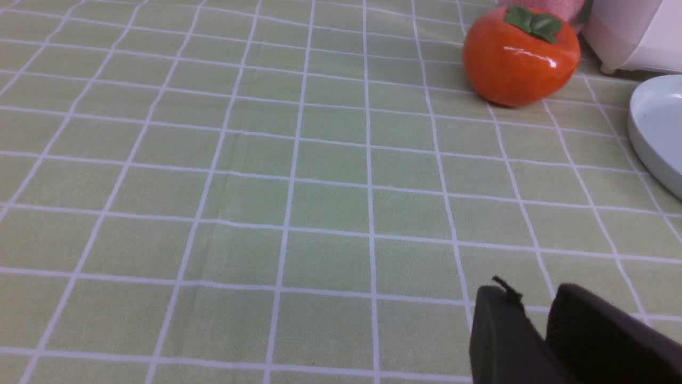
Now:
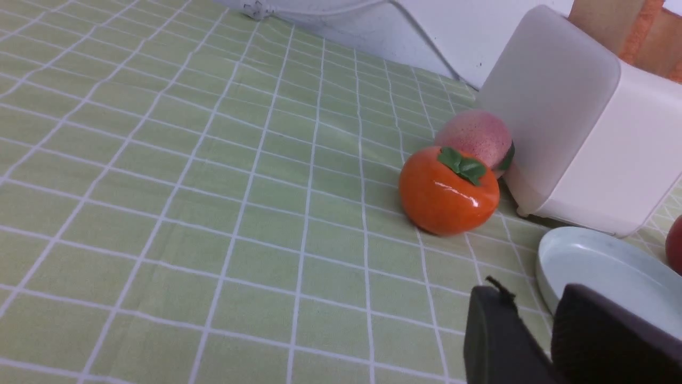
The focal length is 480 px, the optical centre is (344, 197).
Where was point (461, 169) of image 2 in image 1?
[533, 28]
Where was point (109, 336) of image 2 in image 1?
[196, 245]
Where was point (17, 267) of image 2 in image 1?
[100, 193]
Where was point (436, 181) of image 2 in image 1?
[504, 46]
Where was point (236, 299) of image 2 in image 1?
[310, 198]
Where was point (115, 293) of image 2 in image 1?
[194, 205]
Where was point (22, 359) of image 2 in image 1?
[122, 274]
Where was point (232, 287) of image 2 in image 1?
[304, 187]
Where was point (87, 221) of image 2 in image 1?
[155, 143]
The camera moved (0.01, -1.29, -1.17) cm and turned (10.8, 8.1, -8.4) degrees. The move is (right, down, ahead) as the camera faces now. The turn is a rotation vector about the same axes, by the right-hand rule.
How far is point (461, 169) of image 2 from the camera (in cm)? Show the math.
Same point in image 1: (533, 28)
Lens distortion: small
Without the rotation = (533, 28) rotated by (-10.8, -8.1, 8.4) degrees = (467, 151)
Parallax in y = 151 - 169 = -18 px
Pixels from centre = 151 - 197 = -46 px
Depth = (focal length * move down - pixels from centre * move ahead) / parallax = (480 * (-1.29) - (-46) * (-1.17)) / (-18) = (-619.2 - 53.82) / (-18) = -673.02 / (-18) = 37.4 cm
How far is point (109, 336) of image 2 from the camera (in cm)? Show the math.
Same point in image 1: (196, 245)
Lens distortion: small
Without the rotation = (196, 245) rotated by (-10.8, -8.1, 8.4) degrees = (98, 315)
Parallax in y = 315 - 336 = -21 px
Pixels from centre = 315 - 197 = 118 px
Depth = (focal length * move down - pixels from centre * move ahead) / parallax = (480 * (-1.29) - 118 * (-1.17)) / (-21) = (-619.2 - (-138.06)) / (-21) = -481.14 / (-21) = 22.9 cm
